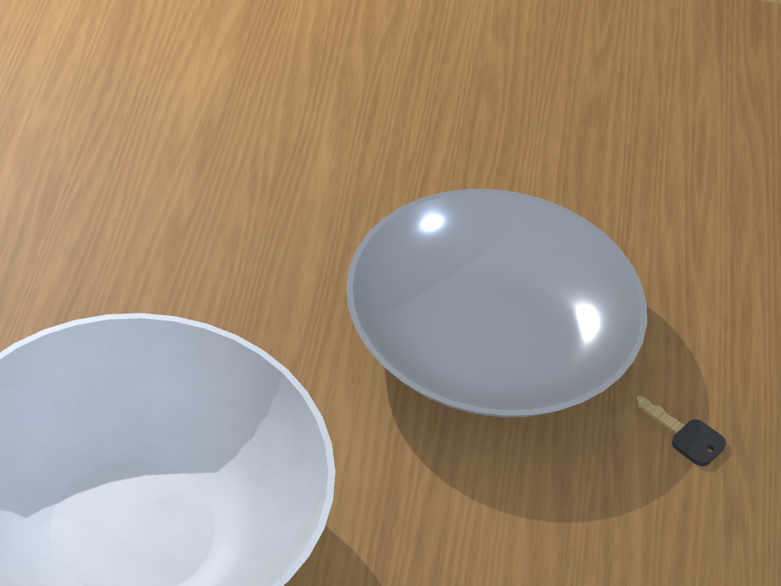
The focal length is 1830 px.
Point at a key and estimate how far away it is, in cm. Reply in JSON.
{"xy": [687, 435], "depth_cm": 84.3}
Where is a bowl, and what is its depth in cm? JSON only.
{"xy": [496, 302], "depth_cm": 88.6}
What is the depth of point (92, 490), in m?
0.79
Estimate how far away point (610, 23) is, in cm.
104.2
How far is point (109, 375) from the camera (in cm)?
80.9
